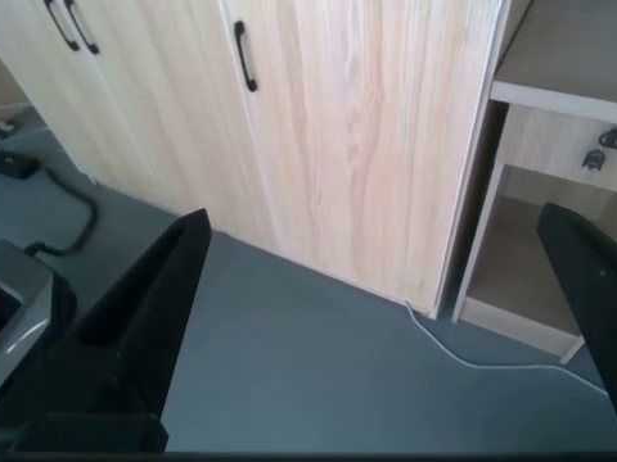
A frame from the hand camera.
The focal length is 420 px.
Farther one, point (324, 416) or point (238, 238)? Point (238, 238)
Farther one, point (297, 399) or point (266, 280)? Point (266, 280)
Farther one, point (395, 247) or point (229, 208)? Point (229, 208)
What distance separates point (325, 181) from the camera, in cm? Roughly 85.8 centimeters
how far between point (229, 208) and point (297, 399)
(Unit: cm) Roughly 49.8 centimeters
Report the point-to-point distance between point (238, 238) and point (266, 280). (Unit: cm) Roughly 14.3 centimeters
